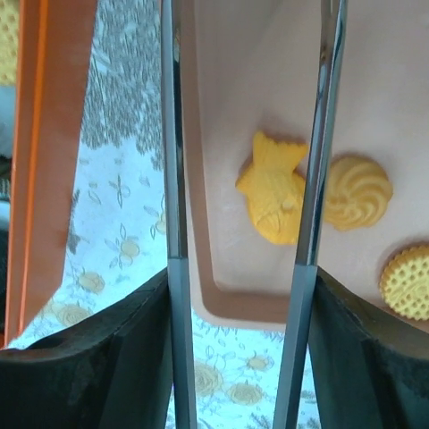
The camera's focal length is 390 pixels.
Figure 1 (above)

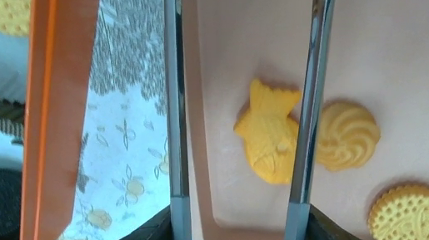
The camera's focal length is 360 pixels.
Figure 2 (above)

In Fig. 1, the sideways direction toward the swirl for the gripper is right.
